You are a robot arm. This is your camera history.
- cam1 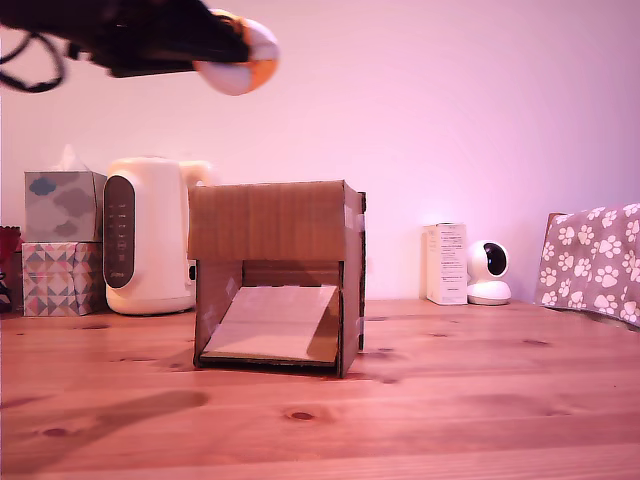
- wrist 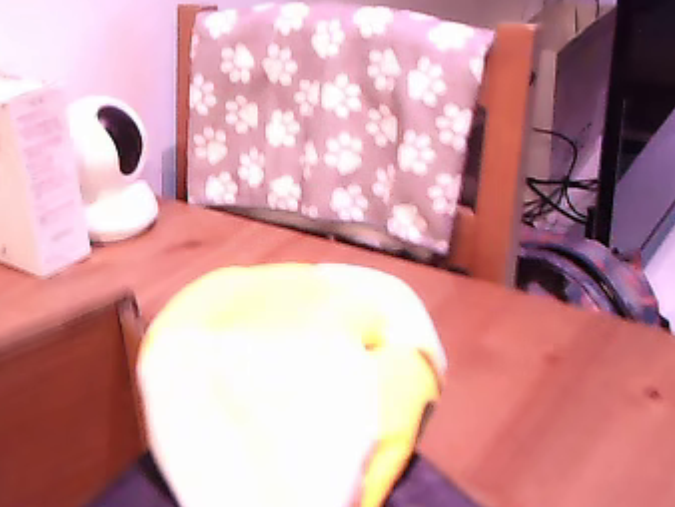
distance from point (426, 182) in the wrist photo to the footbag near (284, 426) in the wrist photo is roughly twenty-five inches
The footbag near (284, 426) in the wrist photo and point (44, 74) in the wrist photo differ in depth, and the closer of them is the footbag near (284, 426) in the wrist photo.
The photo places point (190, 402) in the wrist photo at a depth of four inches.
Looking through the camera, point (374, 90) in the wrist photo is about twenty-eight inches away.
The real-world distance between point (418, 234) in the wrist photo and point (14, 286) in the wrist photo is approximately thirteen inches.
